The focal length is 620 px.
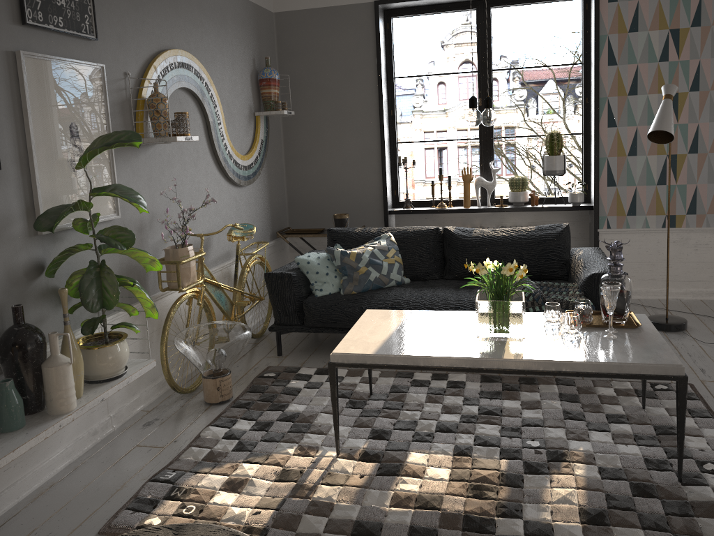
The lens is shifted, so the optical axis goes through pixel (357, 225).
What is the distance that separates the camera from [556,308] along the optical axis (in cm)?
300

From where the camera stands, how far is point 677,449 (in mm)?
2457

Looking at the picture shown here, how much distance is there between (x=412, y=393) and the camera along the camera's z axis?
3.45m

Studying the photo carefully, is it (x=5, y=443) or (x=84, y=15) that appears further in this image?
(x=84, y=15)

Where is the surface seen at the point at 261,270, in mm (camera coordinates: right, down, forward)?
(-807, 378, 5234)

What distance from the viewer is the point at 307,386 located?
363cm

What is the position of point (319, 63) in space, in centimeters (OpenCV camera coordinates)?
(-34, -147, 556)

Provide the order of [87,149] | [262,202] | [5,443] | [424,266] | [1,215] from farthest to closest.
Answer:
[262,202], [424,266], [87,149], [1,215], [5,443]

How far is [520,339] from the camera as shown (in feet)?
9.15

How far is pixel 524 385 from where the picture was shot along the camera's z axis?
3.49 m

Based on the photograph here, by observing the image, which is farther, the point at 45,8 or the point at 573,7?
the point at 573,7

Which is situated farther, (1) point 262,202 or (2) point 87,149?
(1) point 262,202

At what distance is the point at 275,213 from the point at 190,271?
80.6 inches

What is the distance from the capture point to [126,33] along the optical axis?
344cm

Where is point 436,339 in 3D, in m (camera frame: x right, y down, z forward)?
(0.37, 0.52, 2.85)

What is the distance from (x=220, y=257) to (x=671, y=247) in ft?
11.9

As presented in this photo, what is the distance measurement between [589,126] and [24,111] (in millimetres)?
4327

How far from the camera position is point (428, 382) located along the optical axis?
11.8ft

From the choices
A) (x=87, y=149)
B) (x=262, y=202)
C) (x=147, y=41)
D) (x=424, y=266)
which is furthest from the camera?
(x=262, y=202)

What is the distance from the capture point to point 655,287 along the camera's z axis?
5.15m

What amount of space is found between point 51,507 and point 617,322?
262 centimetres

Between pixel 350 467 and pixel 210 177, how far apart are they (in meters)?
2.40

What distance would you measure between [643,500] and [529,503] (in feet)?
1.42
